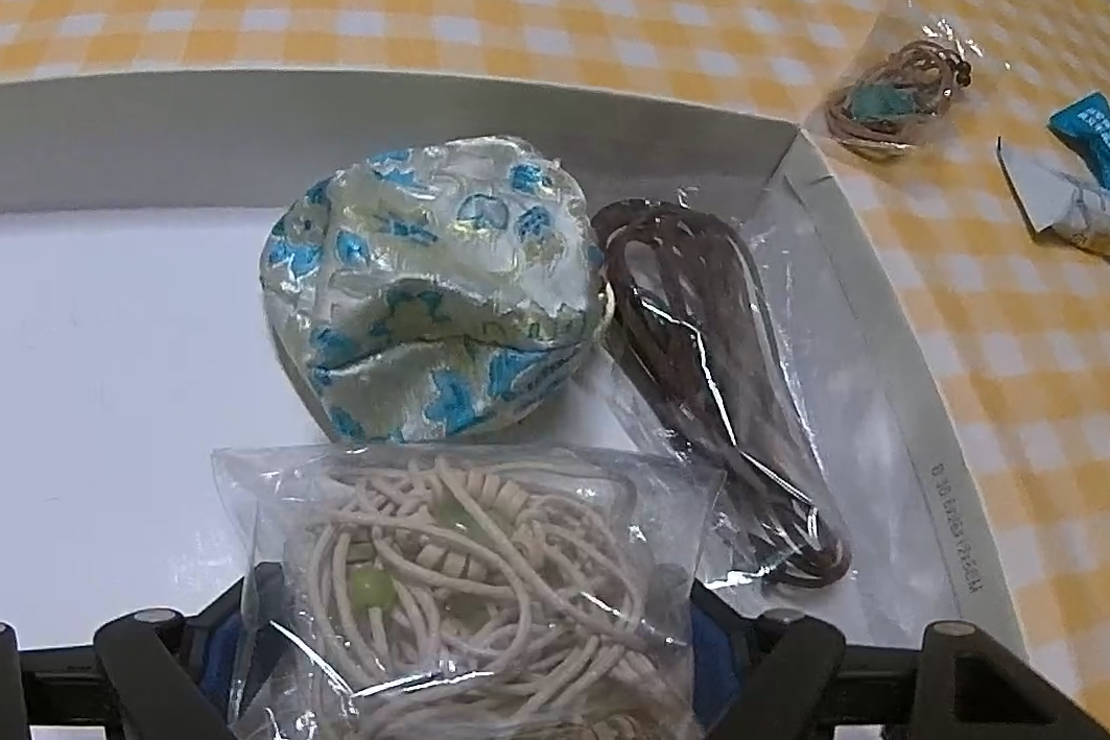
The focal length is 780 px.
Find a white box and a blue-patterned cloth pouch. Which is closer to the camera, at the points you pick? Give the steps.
White box: pixel (304, 105), depth ≈ 19.9 cm
Blue-patterned cloth pouch: pixel (428, 304), depth ≈ 16.1 cm
Depths: 16.1 < 19.9
Closer: blue-patterned cloth pouch
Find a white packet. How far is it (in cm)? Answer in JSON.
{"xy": [1087, 211], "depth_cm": 27.0}
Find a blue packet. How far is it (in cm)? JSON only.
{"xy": [1104, 143], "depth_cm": 31.0}
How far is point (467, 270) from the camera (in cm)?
16.4
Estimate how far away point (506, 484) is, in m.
0.14
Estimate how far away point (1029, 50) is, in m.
0.37
